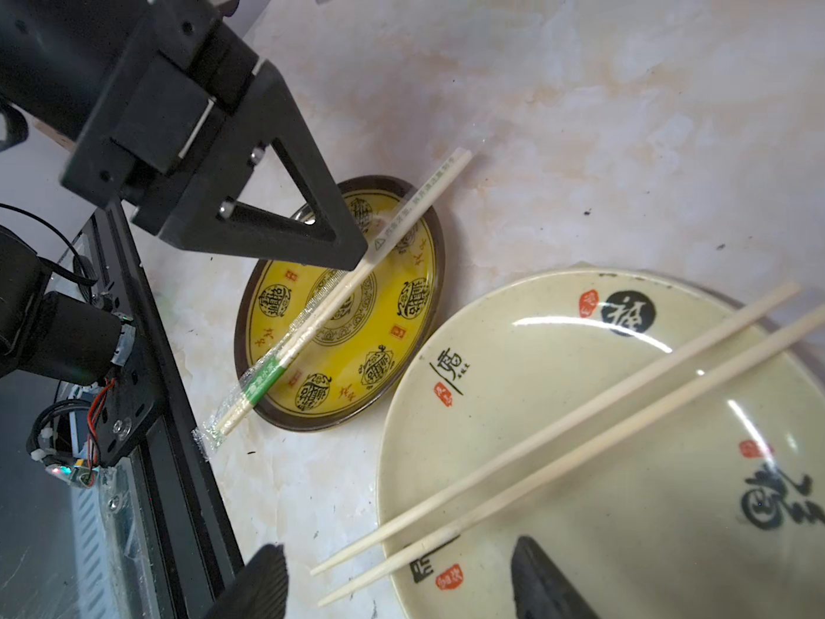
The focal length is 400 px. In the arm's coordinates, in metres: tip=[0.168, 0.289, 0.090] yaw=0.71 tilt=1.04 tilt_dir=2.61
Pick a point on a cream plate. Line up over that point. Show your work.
Cream plate: pixel (640, 581)
Spot straight below the gripper: (493, 566)
Offset right in the image ≈ 0.048 m
Offset up in the image ≈ -0.003 m
Image right, in the arm's axes = (cos(yaw), sin(yaw)) = (cos(0.71), sin(0.71)) = (0.758, 0.652)
Image up, in the arm's axes = (-sin(yaw), cos(yaw)) = (-0.652, 0.758)
Move = offset right × image right + offset up × image up = 0.048 × (0.758, 0.652) + (-0.003) × (-0.652, 0.758) = (0.038, 0.029) m
New position = tip + move = (0.168, 0.289) + (0.038, 0.029) = (0.206, 0.318) m
Length of the move = √(0.038² + 0.029²) = 0.048 m
Lined up to begin with (within 0.02 m)? 0.048 ≥ 0.02, so no
